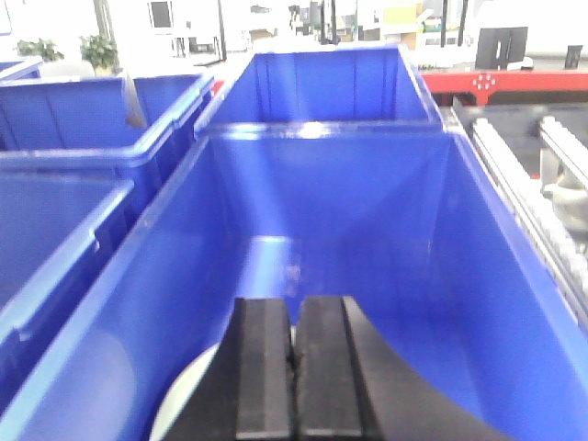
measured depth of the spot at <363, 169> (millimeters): 617
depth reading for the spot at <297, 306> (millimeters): 551
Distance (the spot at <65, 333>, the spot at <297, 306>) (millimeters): 282
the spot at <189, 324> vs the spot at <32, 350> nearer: spot at <32, 350>
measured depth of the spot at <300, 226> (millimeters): 666
